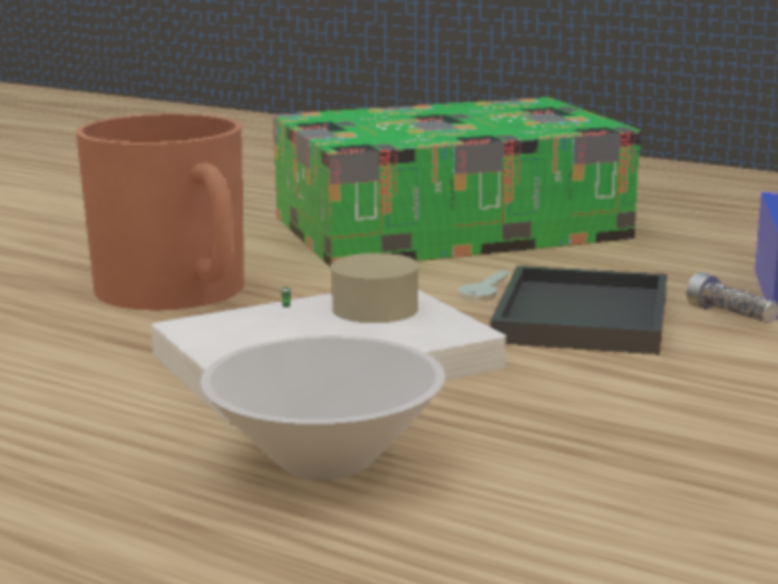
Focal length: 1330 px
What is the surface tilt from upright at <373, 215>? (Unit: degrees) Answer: 0
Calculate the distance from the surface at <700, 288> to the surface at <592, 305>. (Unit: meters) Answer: 0.057
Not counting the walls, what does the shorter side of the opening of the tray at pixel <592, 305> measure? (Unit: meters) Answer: 0.074
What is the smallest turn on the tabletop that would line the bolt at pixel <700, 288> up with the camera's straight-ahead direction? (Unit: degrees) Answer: 35
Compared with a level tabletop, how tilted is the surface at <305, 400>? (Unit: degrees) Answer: 49
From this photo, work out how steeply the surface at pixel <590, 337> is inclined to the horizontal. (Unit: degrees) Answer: 89
